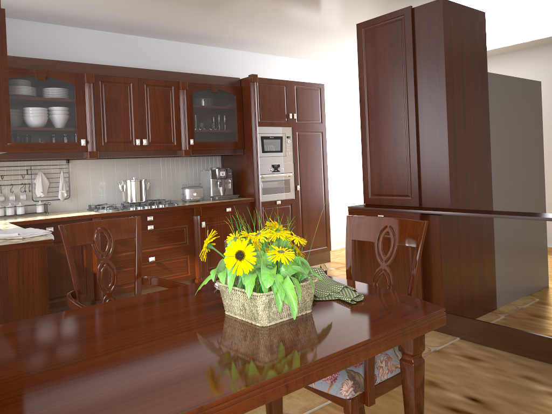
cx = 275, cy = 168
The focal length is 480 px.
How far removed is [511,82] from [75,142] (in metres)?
3.48

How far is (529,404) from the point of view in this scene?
2.18 metres

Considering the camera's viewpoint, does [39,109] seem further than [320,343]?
Yes

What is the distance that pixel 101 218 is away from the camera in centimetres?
376

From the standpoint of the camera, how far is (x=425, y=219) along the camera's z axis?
10.4 feet

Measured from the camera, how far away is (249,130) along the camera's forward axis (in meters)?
4.76

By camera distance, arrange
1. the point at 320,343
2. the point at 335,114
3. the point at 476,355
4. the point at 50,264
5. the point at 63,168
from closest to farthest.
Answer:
the point at 320,343 < the point at 476,355 < the point at 50,264 < the point at 63,168 < the point at 335,114

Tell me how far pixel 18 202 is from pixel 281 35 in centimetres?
287

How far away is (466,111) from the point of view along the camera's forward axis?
3.30 meters

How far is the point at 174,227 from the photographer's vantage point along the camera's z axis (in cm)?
421

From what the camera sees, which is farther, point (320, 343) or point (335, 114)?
point (335, 114)

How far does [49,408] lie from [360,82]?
3258 mm

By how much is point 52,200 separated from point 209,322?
11.3ft

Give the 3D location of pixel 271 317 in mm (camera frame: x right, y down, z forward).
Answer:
(-10, 354, 1138)

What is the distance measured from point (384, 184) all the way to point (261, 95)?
1815 mm

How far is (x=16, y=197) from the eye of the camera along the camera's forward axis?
3.94 metres

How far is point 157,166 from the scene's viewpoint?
4735 mm

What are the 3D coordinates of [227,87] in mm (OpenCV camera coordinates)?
(-478, -810, 4719)

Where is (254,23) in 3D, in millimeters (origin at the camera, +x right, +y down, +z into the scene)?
(-202, -1337, 4399)

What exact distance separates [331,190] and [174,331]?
5213 millimetres

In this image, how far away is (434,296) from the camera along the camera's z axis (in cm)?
313

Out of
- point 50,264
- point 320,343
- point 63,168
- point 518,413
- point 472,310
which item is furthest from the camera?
point 63,168
